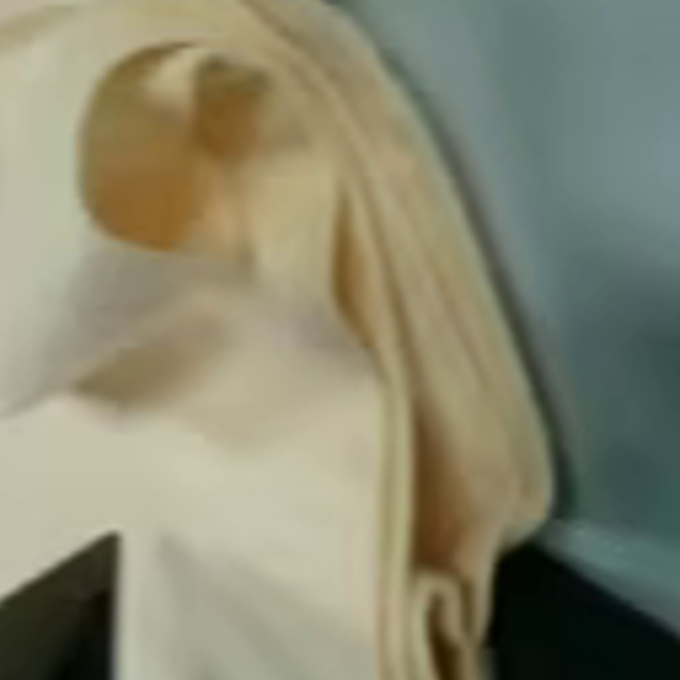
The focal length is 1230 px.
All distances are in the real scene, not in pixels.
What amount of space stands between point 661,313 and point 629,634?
0.132ft

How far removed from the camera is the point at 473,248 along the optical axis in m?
0.17

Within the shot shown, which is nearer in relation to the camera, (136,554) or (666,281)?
(666,281)

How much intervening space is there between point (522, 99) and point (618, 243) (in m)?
0.02

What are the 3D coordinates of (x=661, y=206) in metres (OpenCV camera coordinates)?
(0.038, -0.016, 0.147)

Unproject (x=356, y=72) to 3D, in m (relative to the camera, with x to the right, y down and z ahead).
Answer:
(0.002, -0.035, 0.162)

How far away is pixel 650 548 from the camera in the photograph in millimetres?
179

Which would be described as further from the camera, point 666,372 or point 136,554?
point 136,554

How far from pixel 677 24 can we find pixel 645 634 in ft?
0.24

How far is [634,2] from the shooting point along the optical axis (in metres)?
0.13

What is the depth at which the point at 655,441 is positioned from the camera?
0.556 ft

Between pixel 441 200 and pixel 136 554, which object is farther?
pixel 136 554

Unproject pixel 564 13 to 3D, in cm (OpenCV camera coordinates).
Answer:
(2.5, -3.7, 13.9)

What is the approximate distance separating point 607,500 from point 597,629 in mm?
28

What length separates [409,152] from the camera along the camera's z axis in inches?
6.44

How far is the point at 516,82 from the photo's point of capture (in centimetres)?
15.0

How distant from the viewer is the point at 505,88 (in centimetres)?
15.1

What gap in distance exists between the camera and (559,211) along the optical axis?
0.517ft

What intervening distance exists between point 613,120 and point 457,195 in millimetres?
28

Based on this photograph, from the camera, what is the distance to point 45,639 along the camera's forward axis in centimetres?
15.3
